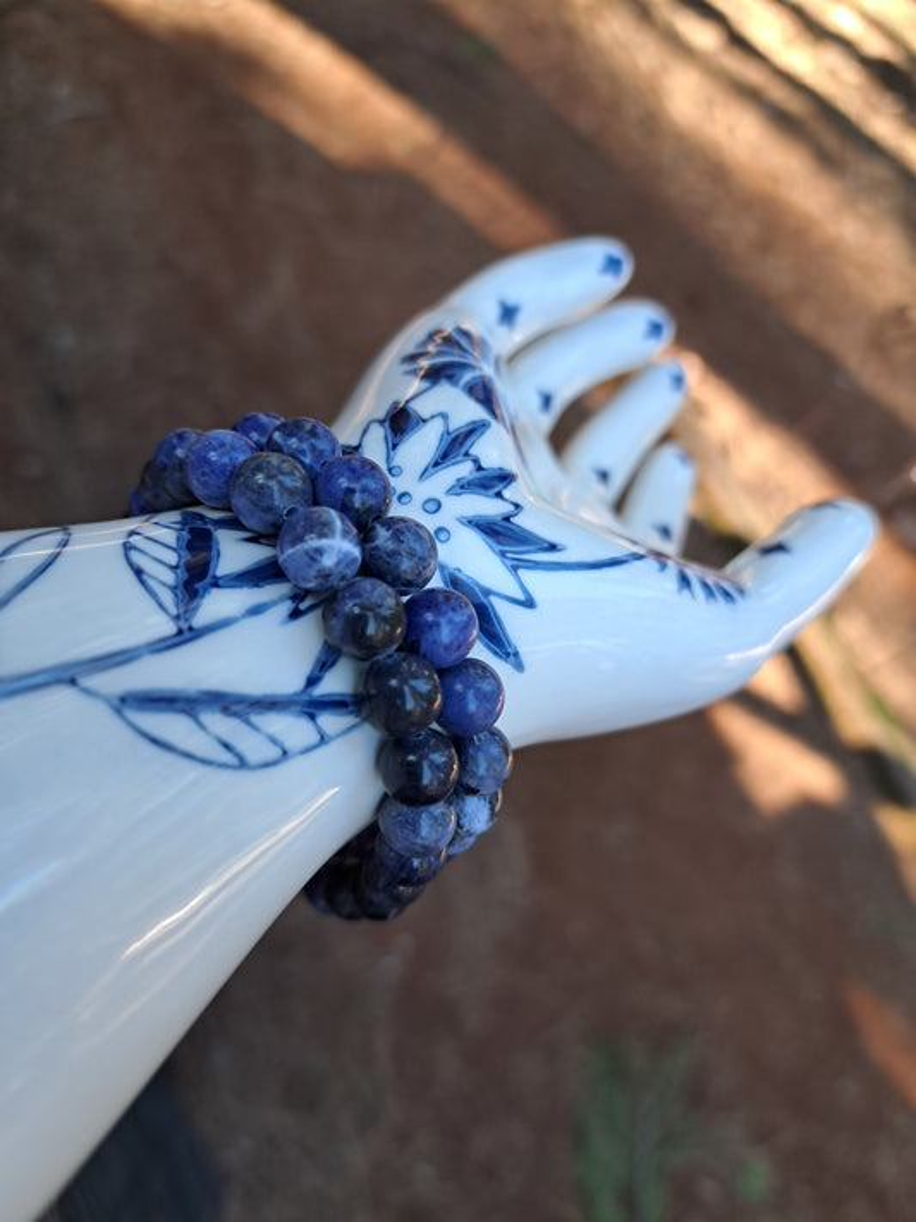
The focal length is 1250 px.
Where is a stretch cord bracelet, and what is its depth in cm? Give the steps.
Location: (368, 629)
Opposite edges: (258, 413), (458, 853)
Size in the image = sqrt((458 - 258)**2 + (853 - 413)**2) = 483 px
Physical size ~ 5.7 cm
Depth = focal length * physical size / size in the image = 1250 * 5.7 / 483 = 14.8 cm
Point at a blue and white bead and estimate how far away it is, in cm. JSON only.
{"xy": [318, 549], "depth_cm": 14.2}
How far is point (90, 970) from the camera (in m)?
0.135
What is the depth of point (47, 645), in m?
0.139
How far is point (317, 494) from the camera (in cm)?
14.9
